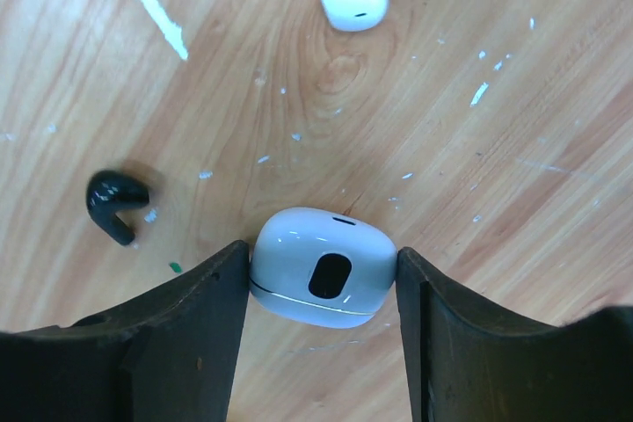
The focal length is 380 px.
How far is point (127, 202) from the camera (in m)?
0.12
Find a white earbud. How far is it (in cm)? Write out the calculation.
Location: (350, 18)
Edges: (327, 15), (383, 15)
Size in the image = 383 - 327 = 56 px
Actual size ≈ 1.6 cm
Distance = focal length · actual size / size in the image = 380 · 1.6 / 56 = 10.9 cm
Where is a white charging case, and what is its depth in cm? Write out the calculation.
Location: (323, 255)
Edges: (254, 250), (389, 287)
Size in the image = √((389 - 254)² + (287 - 250)²) = 140 px
Actual size ≈ 5.2 cm
Distance = focal length · actual size / size in the image = 380 · 5.2 / 140 = 14.1 cm
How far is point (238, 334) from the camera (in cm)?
14.9
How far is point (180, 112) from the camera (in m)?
0.12
